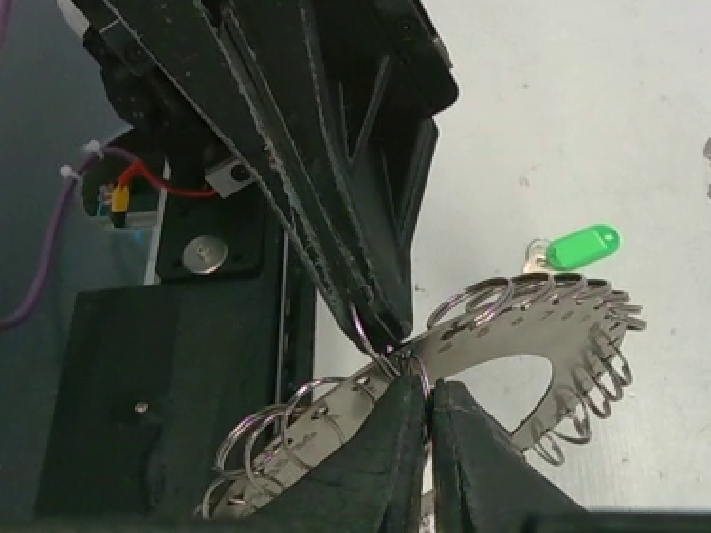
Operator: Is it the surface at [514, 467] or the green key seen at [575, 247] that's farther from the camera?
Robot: green key seen at [575, 247]
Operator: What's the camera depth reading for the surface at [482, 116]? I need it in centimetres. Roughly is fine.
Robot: 53
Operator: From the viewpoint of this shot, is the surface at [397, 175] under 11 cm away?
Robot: no
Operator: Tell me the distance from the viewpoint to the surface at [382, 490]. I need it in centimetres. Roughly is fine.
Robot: 9
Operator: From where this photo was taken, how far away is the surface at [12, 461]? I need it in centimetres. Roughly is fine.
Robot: 46
